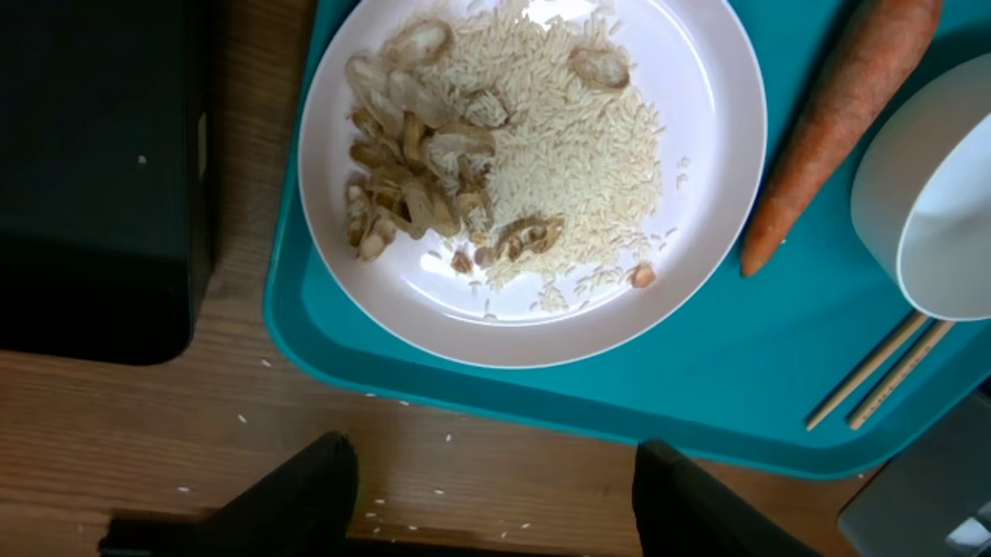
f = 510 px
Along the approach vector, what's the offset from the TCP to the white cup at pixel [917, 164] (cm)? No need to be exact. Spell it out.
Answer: thirteen centimetres
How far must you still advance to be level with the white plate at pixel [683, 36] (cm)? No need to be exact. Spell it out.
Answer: fourteen centimetres
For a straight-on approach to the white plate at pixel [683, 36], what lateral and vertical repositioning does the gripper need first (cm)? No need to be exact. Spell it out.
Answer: right by seven centimetres, then up by seven centimetres
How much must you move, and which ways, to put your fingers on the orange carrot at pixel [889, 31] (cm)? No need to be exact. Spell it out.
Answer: right by fourteen centimetres, then up by seven centimetres, then forward by thirteen centimetres
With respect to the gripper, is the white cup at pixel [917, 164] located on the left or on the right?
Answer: right
